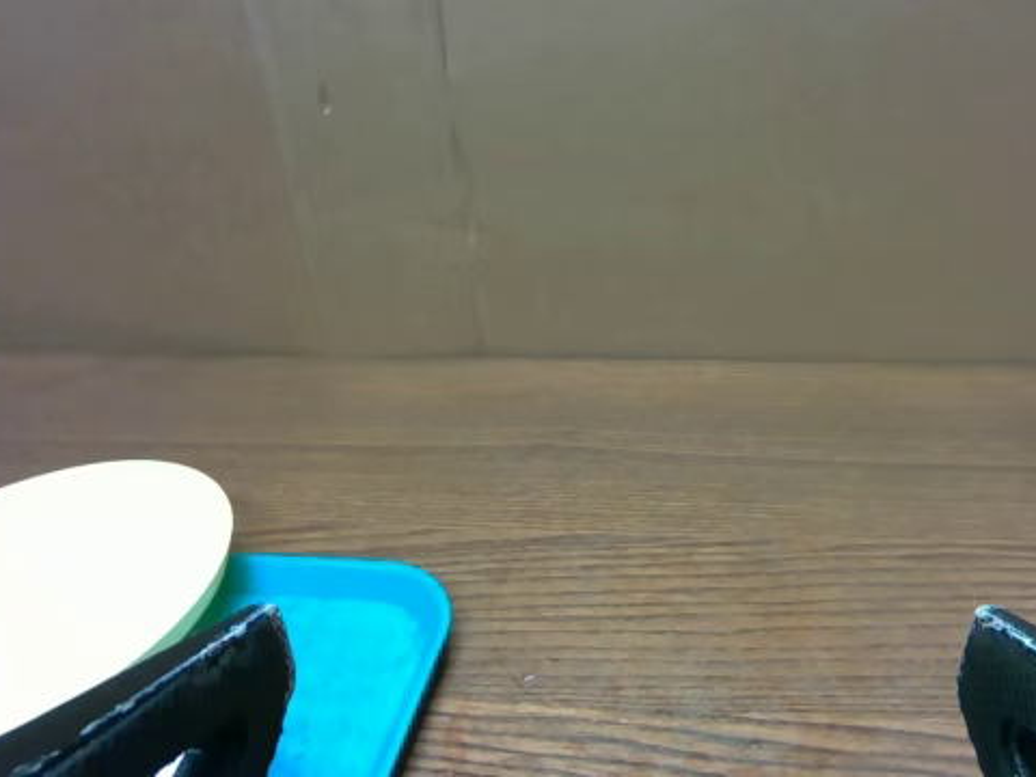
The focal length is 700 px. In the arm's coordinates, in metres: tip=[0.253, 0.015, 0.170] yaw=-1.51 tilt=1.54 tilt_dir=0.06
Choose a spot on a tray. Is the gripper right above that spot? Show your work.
Tray: pixel (359, 626)
Where the gripper would land: below the picture
Gap right in the picture ≈ -0.132 m
Gap up in the picture ≈ 0.183 m
Picture right, in the arm's axes = (cos(yaw), sin(yaw)) = (cos(-1.51), sin(-1.51)) = (0.061, -0.998)
Picture up, in the arm's axes = (-sin(yaw), cos(yaw)) = (0.998, 0.061)
Move = gap right × picture right + gap up × picture up = -0.132 × (0.061, -0.998) + 0.183 × (0.998, 0.061) = (0.175, 0.143) m
Target = tip + move = (0.253, 0.015) + (0.175, 0.143) = (0.428, 0.158) m
Length of the move = √(0.175² + 0.143²) = 0.226 m
Lined up (within 0.02 m)? 0.226 ≥ 0.02, so no
